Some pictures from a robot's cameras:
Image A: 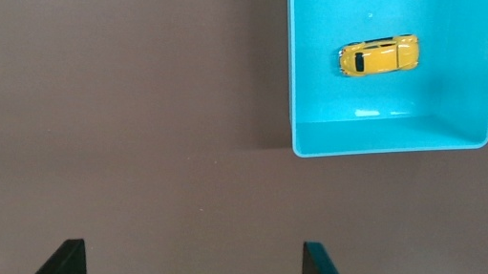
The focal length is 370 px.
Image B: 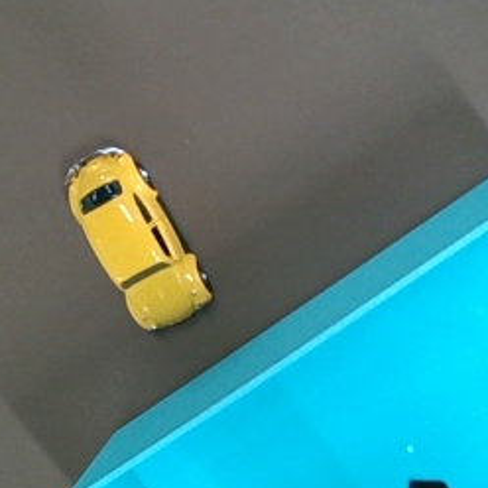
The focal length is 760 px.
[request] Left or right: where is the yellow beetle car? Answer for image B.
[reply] left
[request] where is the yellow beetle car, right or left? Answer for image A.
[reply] right
